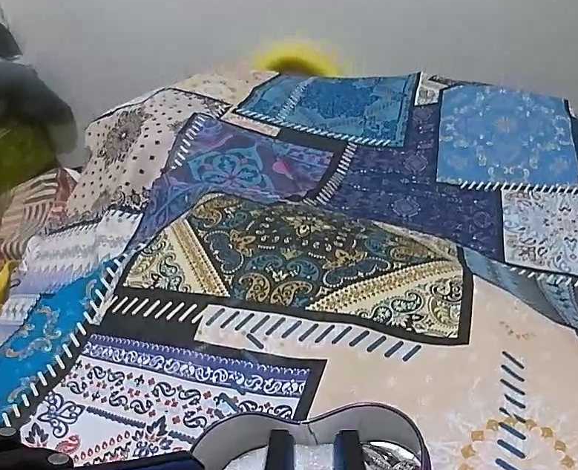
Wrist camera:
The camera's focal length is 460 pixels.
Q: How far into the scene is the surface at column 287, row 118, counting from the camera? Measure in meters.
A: 0.680
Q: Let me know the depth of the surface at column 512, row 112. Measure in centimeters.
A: 57.1
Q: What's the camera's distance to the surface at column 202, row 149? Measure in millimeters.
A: 561
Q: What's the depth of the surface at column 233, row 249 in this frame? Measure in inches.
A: 12.5
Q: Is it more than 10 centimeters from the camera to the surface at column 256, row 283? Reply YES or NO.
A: YES.
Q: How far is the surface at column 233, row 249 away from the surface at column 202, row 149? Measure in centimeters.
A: 27.9
